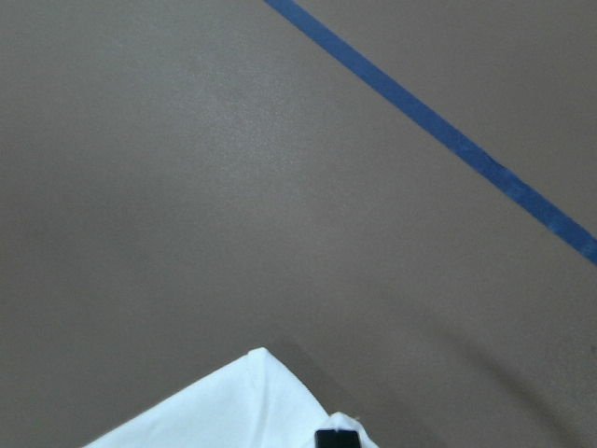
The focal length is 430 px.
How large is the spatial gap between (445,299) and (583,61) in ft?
0.441

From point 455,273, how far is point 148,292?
14.2cm

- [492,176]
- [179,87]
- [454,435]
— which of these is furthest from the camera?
[179,87]

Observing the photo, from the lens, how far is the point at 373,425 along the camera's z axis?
18.3 centimetres

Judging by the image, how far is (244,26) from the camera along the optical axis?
231mm

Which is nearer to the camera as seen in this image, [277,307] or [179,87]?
[277,307]

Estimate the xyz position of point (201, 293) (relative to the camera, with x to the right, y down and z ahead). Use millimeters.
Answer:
(-46, 33, 202)

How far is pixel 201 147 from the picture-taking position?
0.717 feet

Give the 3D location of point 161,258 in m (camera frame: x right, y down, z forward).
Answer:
(-0.067, 0.017, 0.208)

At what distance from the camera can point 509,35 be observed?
0.703 feet

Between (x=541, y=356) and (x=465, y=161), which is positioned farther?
(x=465, y=161)

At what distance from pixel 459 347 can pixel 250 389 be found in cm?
9.2

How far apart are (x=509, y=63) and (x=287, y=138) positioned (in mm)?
115

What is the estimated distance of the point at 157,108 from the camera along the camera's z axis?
8.90 inches

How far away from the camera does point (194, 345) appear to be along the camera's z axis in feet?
0.648

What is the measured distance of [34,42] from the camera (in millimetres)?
243

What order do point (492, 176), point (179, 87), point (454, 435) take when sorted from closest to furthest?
point (454, 435), point (492, 176), point (179, 87)

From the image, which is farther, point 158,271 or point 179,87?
point 179,87

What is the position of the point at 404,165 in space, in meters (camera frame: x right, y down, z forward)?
(0.050, -0.027, 0.206)

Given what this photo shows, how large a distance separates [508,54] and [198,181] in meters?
0.166

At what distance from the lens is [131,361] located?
0.199 metres

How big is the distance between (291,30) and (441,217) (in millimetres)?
125

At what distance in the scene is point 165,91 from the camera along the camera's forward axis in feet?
0.747
